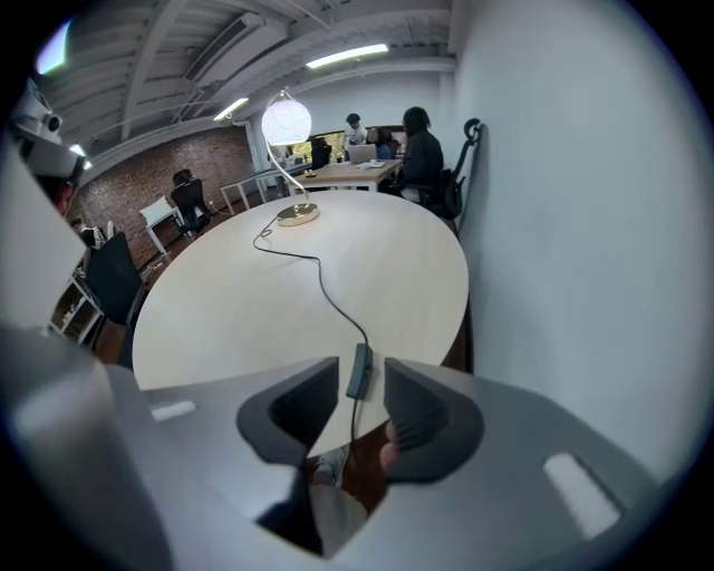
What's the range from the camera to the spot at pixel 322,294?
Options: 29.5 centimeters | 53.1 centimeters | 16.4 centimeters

29.5 centimeters

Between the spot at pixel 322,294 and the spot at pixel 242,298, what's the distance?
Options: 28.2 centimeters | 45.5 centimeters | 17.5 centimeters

17.5 centimeters

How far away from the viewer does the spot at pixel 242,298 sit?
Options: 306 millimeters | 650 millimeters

306 millimeters

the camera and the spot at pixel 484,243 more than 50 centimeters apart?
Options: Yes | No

Yes

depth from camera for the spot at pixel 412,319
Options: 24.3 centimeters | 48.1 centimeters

24.3 centimeters

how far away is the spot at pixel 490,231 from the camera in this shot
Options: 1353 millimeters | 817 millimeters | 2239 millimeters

817 millimeters

